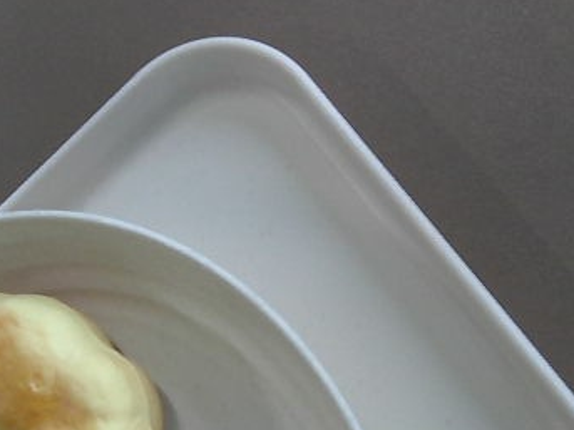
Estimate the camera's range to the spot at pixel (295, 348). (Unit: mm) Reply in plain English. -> Its depth is about 168mm.
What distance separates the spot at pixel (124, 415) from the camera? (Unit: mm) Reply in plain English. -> I'd estimate 162mm.
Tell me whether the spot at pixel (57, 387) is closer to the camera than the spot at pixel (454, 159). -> Yes.
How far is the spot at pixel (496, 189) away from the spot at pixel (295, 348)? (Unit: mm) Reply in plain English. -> 64mm
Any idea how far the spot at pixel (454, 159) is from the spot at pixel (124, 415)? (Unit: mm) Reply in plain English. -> Estimated: 100mm.
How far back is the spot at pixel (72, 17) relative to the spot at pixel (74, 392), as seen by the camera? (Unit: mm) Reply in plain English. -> Something like 87mm.
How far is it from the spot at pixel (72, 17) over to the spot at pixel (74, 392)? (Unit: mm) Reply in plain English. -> Around 133mm.
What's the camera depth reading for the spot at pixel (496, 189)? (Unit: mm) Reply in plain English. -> It's 189mm away.
